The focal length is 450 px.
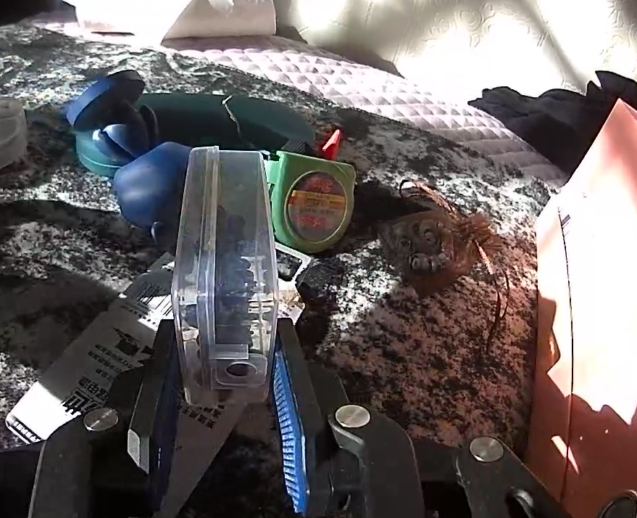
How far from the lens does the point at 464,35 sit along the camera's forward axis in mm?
525

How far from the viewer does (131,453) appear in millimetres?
68

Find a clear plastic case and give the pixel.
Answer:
(229,259)

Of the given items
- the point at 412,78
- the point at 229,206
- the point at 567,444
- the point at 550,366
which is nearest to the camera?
the point at 229,206

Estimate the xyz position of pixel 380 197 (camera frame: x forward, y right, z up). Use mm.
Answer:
(319, 45, 43)

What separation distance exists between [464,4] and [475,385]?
49.0 centimetres

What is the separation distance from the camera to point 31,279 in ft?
0.639

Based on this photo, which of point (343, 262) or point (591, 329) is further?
point (343, 262)

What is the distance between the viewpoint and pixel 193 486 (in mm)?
155

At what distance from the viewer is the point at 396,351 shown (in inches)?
9.23

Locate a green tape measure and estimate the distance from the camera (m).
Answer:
(313, 202), 0.254 m

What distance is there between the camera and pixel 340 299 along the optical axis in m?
0.249

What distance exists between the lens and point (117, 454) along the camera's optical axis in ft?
0.221

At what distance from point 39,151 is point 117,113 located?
0.086 m

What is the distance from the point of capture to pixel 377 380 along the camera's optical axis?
21.9 centimetres

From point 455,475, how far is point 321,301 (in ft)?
0.578

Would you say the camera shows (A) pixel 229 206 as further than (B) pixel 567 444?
No

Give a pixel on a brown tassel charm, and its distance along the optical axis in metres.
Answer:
[430, 250], 0.273 metres

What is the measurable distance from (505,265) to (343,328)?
145 mm

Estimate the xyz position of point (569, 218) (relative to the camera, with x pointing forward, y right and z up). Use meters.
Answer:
(0.296, 0.192, 0.026)
